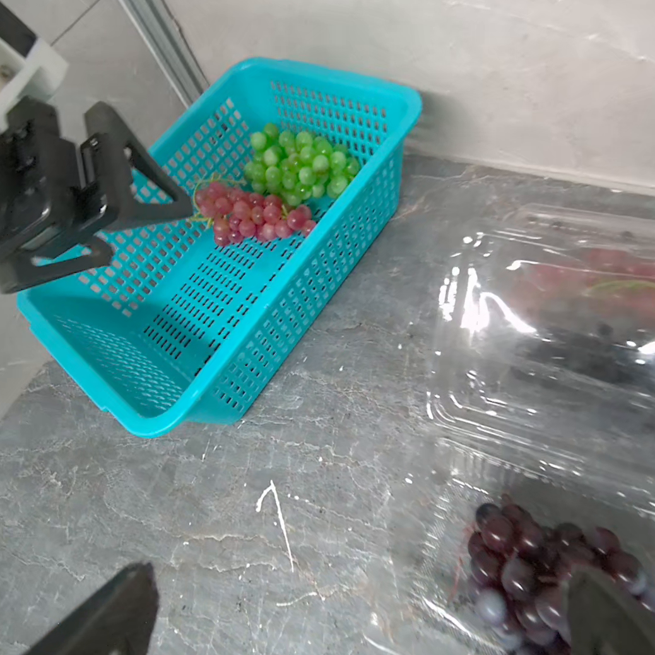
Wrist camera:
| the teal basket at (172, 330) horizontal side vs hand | left |
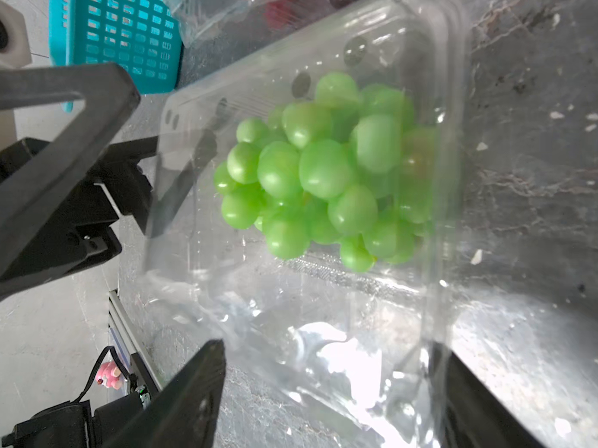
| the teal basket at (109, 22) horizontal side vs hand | left |
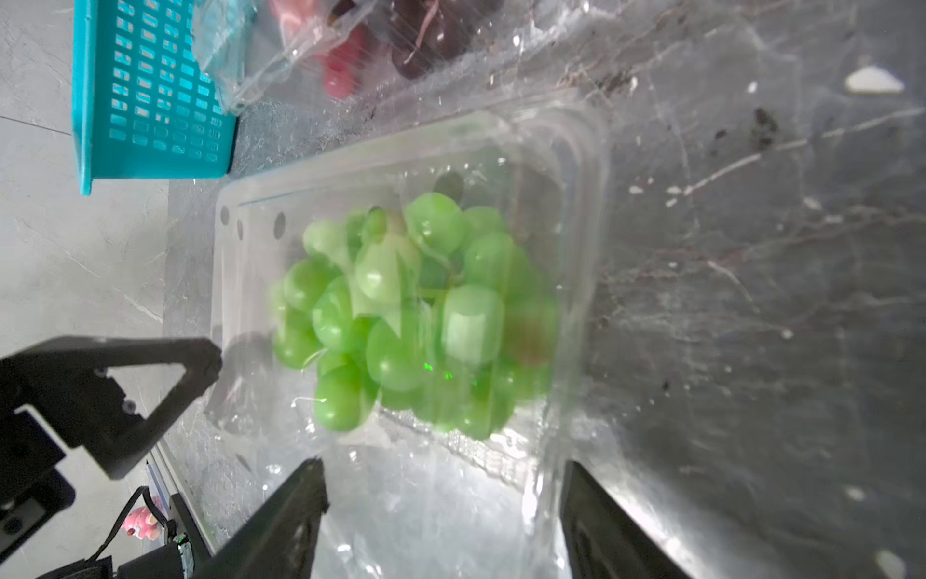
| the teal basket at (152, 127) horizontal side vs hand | left |
